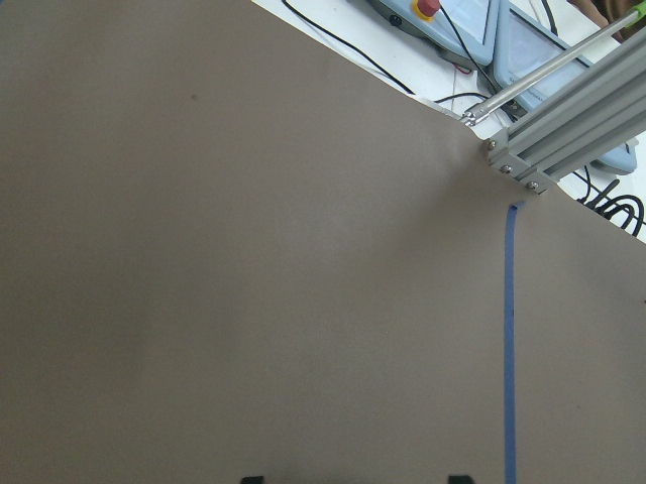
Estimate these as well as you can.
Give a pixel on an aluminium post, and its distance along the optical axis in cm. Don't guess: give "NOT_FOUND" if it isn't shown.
(565, 112), 36 cm

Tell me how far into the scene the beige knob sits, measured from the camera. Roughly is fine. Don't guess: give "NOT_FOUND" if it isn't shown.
NOT_FOUND

